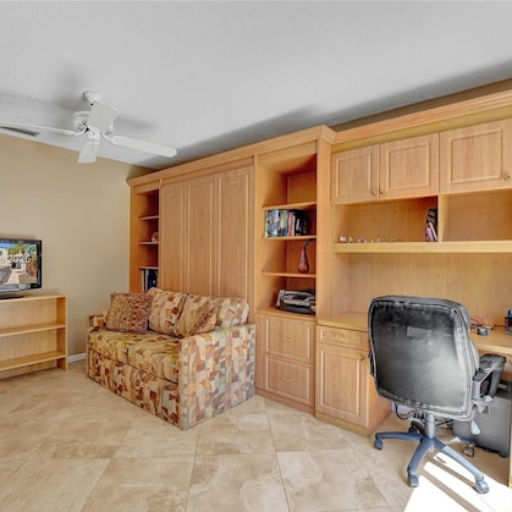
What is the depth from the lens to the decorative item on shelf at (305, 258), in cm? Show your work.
Edges: (305, 240), (303, 273)
Actual size across the line of sight ~ 31.3 cm
Size in pixels = sqrt((305 - 303)**2 + (273 - 240)**2) = 33 px
Focal length ~ 340 px
Depth = focal length * actual size / size in pixels = 340 * 31.3 / 33 = 322.5 cm
